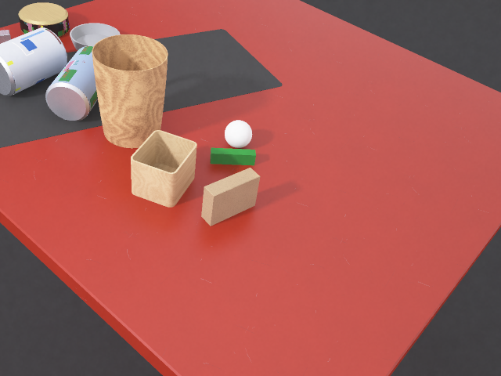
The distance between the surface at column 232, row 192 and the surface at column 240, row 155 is 11.4 cm.
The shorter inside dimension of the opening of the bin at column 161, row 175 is 5.9 cm.
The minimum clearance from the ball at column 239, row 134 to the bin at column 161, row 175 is 7.8 cm.
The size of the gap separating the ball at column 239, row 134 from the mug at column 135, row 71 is 9.4 cm.
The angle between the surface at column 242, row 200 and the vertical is 0°.
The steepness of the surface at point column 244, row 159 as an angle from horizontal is 89°.
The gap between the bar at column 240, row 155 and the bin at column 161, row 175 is 3.6 cm.
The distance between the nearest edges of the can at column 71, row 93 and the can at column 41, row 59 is 1.2 cm.
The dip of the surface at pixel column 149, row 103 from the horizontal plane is 87°.
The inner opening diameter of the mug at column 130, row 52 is 9.7 cm.
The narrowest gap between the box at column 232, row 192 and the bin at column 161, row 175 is 3.9 cm.
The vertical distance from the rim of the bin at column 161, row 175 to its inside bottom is 5.6 cm.
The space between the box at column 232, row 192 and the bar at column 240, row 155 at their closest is 6.7 cm.
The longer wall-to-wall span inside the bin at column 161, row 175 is 7.0 cm.
